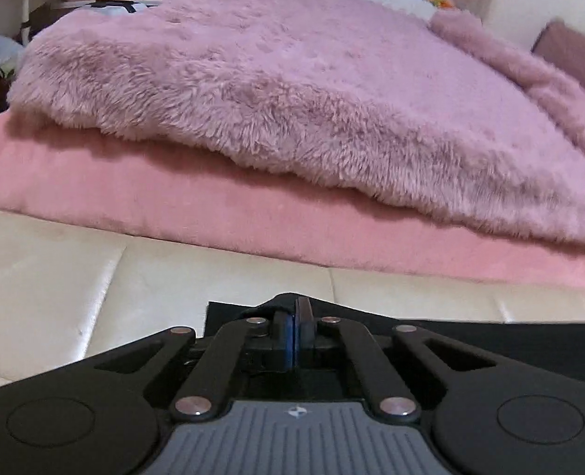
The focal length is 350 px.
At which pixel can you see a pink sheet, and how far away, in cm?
(154, 190), 30.9 cm

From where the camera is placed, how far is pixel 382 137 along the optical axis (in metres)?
0.326

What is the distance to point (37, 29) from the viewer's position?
0.862 m

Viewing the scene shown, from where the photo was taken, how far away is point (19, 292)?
0.730ft

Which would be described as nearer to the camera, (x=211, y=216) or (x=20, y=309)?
(x=20, y=309)

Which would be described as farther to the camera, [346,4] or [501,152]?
[346,4]

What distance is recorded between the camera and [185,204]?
1.027ft

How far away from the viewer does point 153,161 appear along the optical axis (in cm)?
31.3

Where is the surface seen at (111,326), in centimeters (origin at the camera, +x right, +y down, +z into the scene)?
(-13.6, 6.9, 23.2)

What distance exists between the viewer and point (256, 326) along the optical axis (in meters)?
0.106

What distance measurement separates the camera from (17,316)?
0.685 feet

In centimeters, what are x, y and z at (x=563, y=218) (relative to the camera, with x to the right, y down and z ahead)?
(39.2, -2.3, 39.0)

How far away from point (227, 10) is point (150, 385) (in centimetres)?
82.3

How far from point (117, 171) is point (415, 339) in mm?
311

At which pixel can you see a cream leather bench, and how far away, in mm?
(38, 283), 234 mm

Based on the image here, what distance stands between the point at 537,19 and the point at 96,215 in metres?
2.721

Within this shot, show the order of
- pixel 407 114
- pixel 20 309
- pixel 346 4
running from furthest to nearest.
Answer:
pixel 346 4, pixel 407 114, pixel 20 309

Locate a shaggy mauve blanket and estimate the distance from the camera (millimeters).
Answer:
(295,88), 306 millimeters

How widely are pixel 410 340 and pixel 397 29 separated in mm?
1318

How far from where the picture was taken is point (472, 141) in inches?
13.66
